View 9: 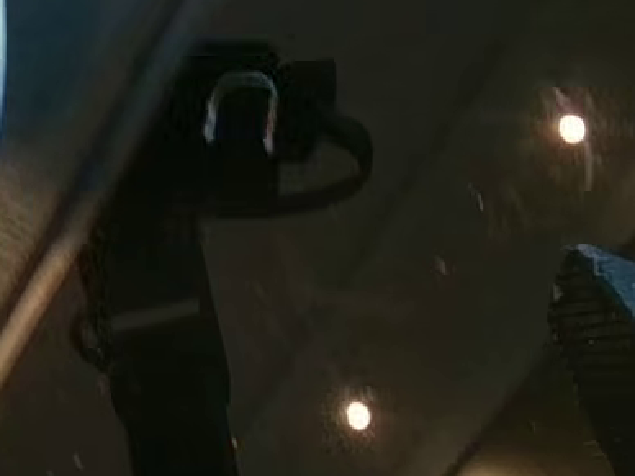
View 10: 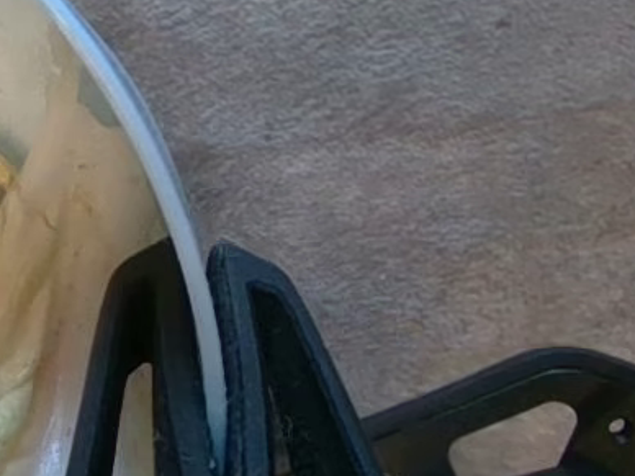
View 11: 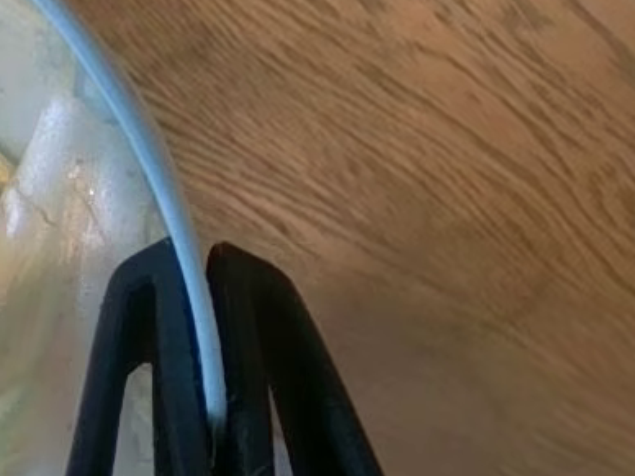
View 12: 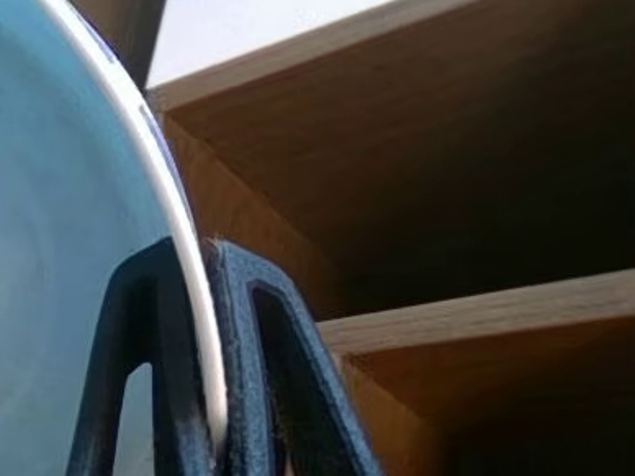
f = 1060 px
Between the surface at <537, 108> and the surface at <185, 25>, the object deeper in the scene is the surface at <185, 25>.
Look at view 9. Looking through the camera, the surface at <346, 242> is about 20.6 centimeters away.
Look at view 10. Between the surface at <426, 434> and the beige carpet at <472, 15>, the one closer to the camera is the surface at <426, 434>.
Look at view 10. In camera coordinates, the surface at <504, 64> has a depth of 77.6 centimeters.
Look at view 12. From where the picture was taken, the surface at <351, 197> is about 68.3 centimeters away.
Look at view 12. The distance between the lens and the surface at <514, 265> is 73.0 centimeters.
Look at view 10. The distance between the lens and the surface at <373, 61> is 77.0 centimeters.
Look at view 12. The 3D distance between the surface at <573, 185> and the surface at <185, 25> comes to 26.6 centimeters.
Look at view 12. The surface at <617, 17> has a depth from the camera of 53.9 centimeters.
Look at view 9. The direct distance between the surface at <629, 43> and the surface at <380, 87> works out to 4.6 centimeters.
